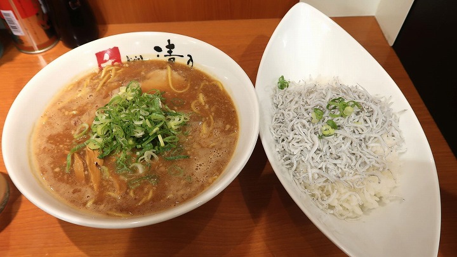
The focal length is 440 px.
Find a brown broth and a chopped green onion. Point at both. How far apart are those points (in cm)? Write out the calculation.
Brown broth: at (168, 172), depth: about 33.7 cm
Chopped green onion: at (134, 124), depth: about 34.0 cm
Offset across the image: about 4.6 cm
Depth offset = 34.0 - 33.7 = 0.3 cm
Distance = sqrt(offset across the image^2 + depth offset^2) = sqrt(4.6^2 + 0.3^2) = 4.6 cm
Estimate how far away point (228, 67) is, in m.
0.371
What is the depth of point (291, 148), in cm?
36.6
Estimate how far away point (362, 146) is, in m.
0.373
